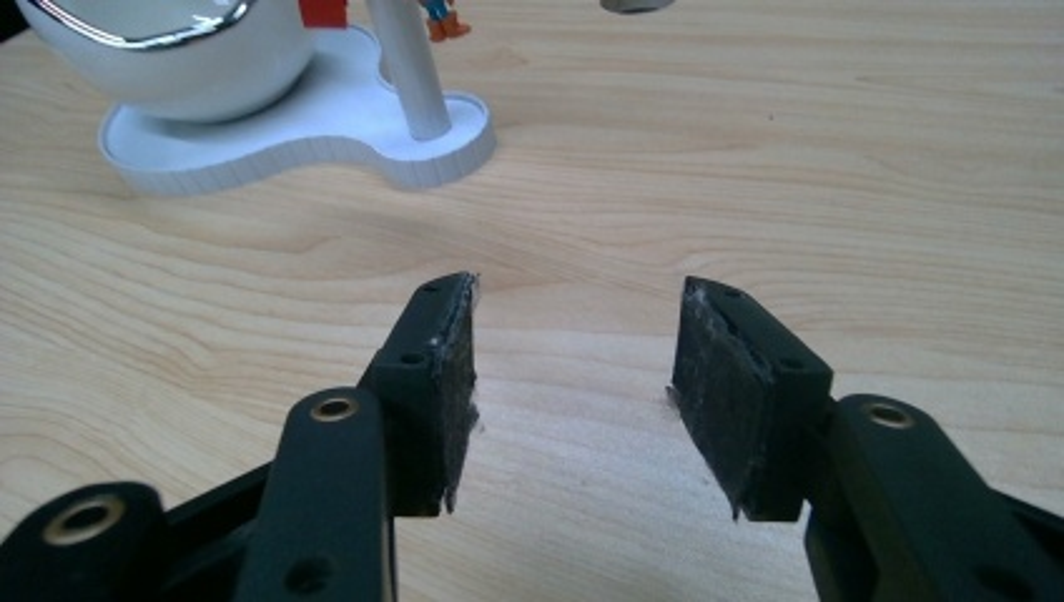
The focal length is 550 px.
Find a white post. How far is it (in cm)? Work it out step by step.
Location: (392, 33)
Edge pixels: (389, 72), (433, 60)
Apparent size = sqrt((433 - 389)**2 + (72 - 60)**2) = 46 px
True size ~ 2.0 cm
Depth = focal length * true size / apparent size = 550 * 2.0 / 46 = 23.9 cm
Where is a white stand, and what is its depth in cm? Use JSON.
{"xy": [412, 131], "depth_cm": 25.6}
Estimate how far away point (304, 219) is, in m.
0.252
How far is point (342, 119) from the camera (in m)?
0.281
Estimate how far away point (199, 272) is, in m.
0.239
